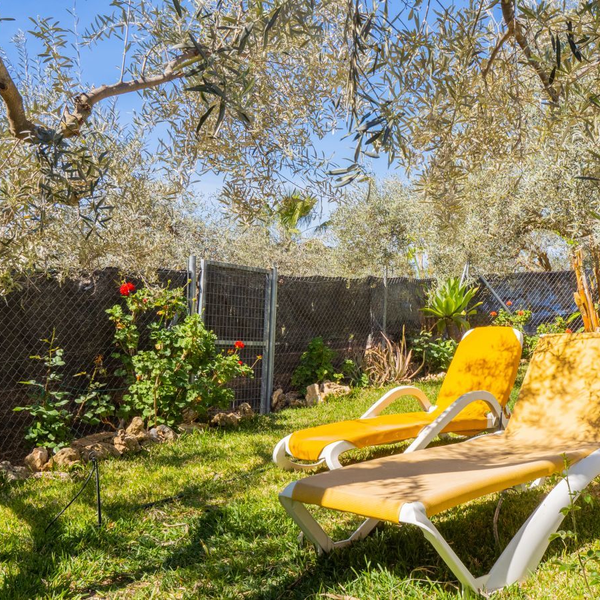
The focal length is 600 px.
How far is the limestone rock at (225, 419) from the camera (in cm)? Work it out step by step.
Endpoints: (210, 419), (241, 419)
True size ≈ 34.1 cm
Apparent size = 241 − 210 = 31 px
Depth = focal length × true size ÷ apparent size = 600 × 34.1 ÷ 31 = 660.0 cm
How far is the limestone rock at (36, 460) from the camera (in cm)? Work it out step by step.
Endpoints: (28, 468), (47, 449)
True size ≈ 21.8 cm
Apparent size = √((47 − 28)² + (468 − 449)²) = 27 px
Depth = focal length × true size ÷ apparent size = 600 × 21.8 ÷ 27 = 484.4 cm
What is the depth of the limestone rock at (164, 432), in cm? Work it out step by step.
Endpoints: (148, 436), (175, 431)
True size ≈ 26.6 cm
Apparent size = √((175 − 148)² + (436 − 431)²) = 27 px
Depth = focal length × true size ÷ apparent size = 600 × 26.6 ÷ 27 = 591.1 cm
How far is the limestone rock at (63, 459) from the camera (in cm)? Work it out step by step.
Endpoints: (45, 466), (79, 452)
True size ≈ 30.7 cm
Apparent size = √((79 − 45)² + (466 − 452)²) = 37 px
Depth = focal length × true size ÷ apparent size = 600 × 30.7 ÷ 37 = 497.8 cm
